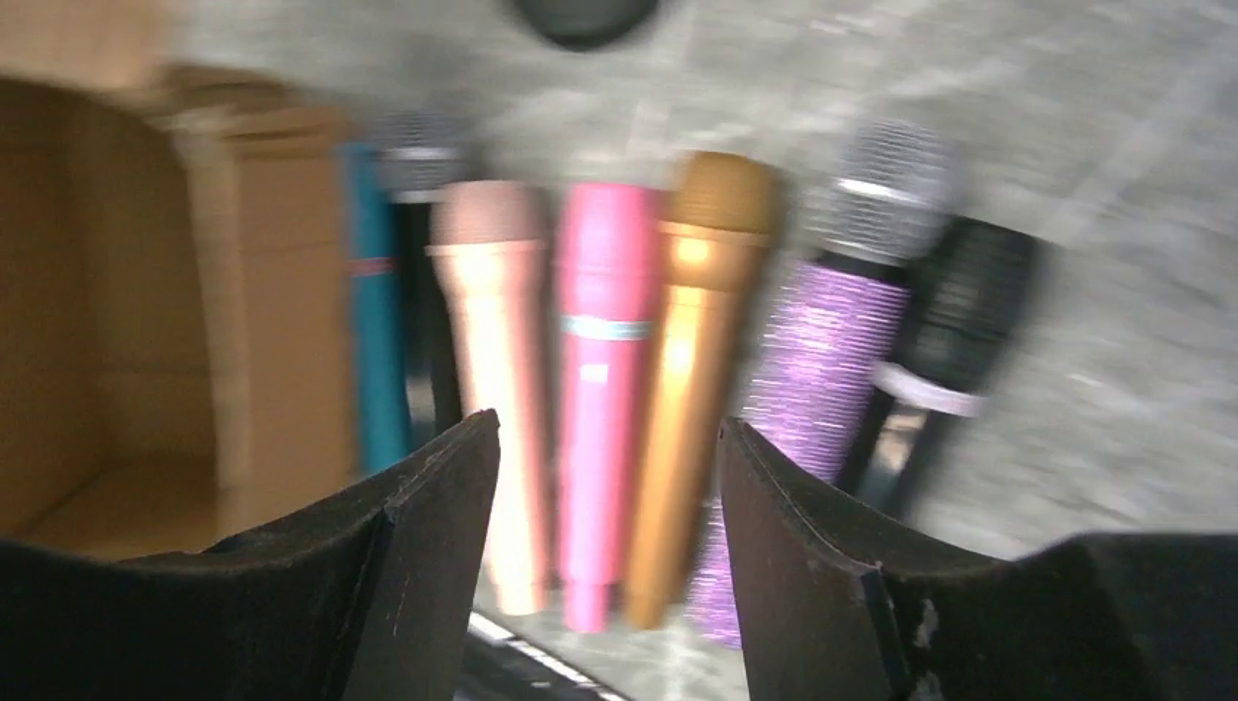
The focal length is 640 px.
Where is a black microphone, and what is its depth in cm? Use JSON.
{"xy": [973, 278], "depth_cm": 23.0}
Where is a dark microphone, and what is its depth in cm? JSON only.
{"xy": [419, 138], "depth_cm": 32.7}
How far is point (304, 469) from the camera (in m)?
0.29
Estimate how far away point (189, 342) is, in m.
0.37
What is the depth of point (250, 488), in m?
0.28
